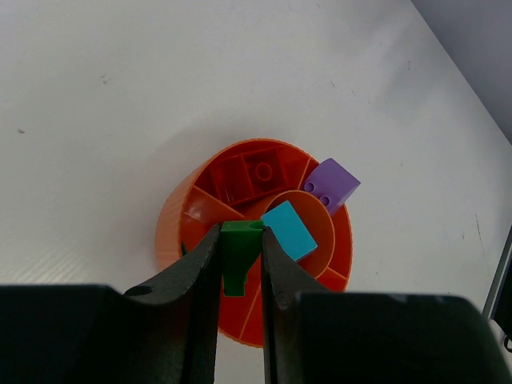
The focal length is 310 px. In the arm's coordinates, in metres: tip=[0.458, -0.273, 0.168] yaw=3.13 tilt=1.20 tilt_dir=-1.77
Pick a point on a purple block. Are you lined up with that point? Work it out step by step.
Purple block: pixel (332, 185)
Where the gripper would land if lowered straight down: (242, 231)
Gap right in the image ≈ 0.091 m
Gap up in the image ≈ 0.048 m
Image right, in the arm's axes = (cos(yaw), sin(yaw)) = (cos(3.13), sin(3.13)) = (-1.000, 0.012)
Image up, in the arm's axes = (-sin(yaw), cos(yaw)) = (-0.012, -1.000)
Move = gap right · image right + gap up · image up = 0.091 · (-1.000, 0.012) + 0.048 · (-0.012, -1.000) = (-0.092, -0.047) m
Goal = tip + move = (0.458, -0.273) + (-0.092, -0.047) = (0.366, -0.320) m
Distance to move = √((-0.092)² + (-0.047)²) = 0.103 m
Lined up (within 0.02 m)? 0.103 ≥ 0.02, so no
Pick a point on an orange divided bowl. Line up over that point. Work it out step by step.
Orange divided bowl: pixel (172, 220)
Where the gripper would land if lowered straight down: (242, 231)
Gap right in the image ≈ -0.021 m
Gap up in the image ≈ 0.015 m
Image right, in the arm's axes = (cos(yaw), sin(yaw)) = (cos(3.13), sin(3.13)) = (-1.000, 0.012)
Image up, in the arm's axes = (-sin(yaw), cos(yaw)) = (-0.012, -1.000)
Move = gap right · image right + gap up · image up = -0.021 · (-1.000, 0.012) + 0.015 · (-0.012, -1.000) = (0.021, -0.015) m
Goal = tip + move = (0.458, -0.273) + (0.021, -0.015) = (0.479, -0.288) m
Distance to move = √(0.021² + (-0.015)²) = 0.026 m
Lined up before the move (within 0.02 m)? 0.026 ≥ 0.02, so no
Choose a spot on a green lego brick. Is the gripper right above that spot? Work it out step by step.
Green lego brick: pixel (236, 264)
Where the gripper would land if lowered straight down: (242, 231)
Gap right in the image ≈ -0.003 m
Gap up in the image ≈ -0.016 m
Image right, in the arm's axes = (cos(yaw), sin(yaw)) = (cos(3.13), sin(3.13)) = (-1.000, 0.012)
Image up, in the arm's axes = (-sin(yaw), cos(yaw)) = (-0.012, -1.000)
Move = gap right · image right + gap up · image up = -0.003 · (-1.000, 0.012) + (-0.016) · (-0.012, -1.000) = (0.003, 0.016) m
Goal = tip + move = (0.458, -0.273) + (0.003, 0.016) = (0.461, -0.257) m
Distance to move = √(0.003² + 0.016²) = 0.016 m
Lined up (within 0.02 m)? 0.016 < 0.02, so yes
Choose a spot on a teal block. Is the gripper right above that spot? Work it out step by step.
Teal block: pixel (288, 230)
Where the gripper would land if lowered straight down: (242, 231)
Gap right in the image ≈ 0.033 m
Gap up in the image ≈ 0.004 m
Image right, in the arm's axes = (cos(yaw), sin(yaw)) = (cos(3.13), sin(3.13)) = (-1.000, 0.012)
Image up, in the arm's axes = (-sin(yaw), cos(yaw)) = (-0.012, -1.000)
Move = gap right · image right + gap up · image up = 0.033 · (-1.000, 0.012) + 0.004 · (-0.012, -1.000) = (-0.033, -0.004) m
Goal = tip + move = (0.458, -0.273) + (-0.033, -0.004) = (0.425, -0.277) m
Distance to move = √((-0.033)² + (-0.004)²) = 0.033 m
Lined up (within 0.02 m)? 0.033 ≥ 0.02, so no
